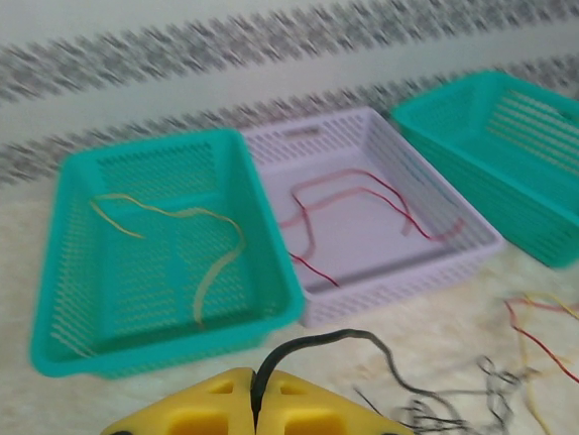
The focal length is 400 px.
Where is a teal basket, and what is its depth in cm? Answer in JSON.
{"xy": [115, 303], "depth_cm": 51.4}
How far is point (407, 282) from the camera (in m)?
0.45
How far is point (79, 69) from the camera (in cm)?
54.3
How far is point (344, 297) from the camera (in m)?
0.43
